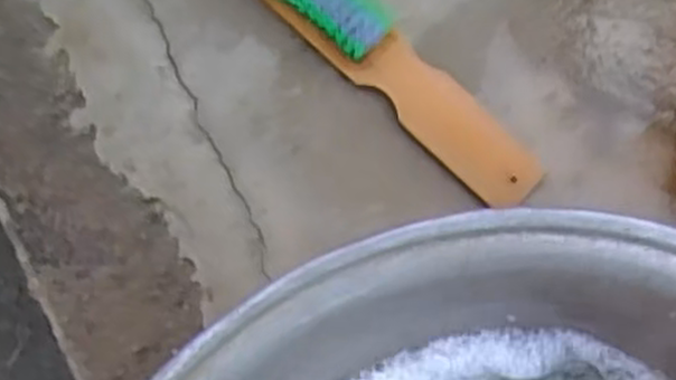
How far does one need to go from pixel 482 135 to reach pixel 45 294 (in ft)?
0.88

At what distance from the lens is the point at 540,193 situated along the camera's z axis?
19.94 inches

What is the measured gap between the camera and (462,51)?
53.1 cm

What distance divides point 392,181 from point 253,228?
3.38 inches

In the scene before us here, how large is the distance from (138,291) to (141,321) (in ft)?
0.06

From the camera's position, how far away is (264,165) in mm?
532

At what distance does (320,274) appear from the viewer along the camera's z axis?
371mm

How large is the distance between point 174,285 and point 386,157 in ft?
0.48

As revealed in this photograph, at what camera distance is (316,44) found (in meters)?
0.53

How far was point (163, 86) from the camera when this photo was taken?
1.782ft

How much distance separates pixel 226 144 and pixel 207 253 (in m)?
0.07

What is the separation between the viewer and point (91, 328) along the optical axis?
1.706ft

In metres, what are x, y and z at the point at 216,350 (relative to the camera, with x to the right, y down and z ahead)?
(-0.050, 0.067, 0.371)

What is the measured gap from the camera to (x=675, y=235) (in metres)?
0.36

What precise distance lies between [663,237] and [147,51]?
32.6 centimetres

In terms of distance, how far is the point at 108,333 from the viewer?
52.1cm

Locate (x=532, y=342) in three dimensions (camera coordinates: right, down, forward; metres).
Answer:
(0.100, 0.078, 0.441)

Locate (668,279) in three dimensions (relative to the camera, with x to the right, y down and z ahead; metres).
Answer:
(0.142, 0.038, 0.366)
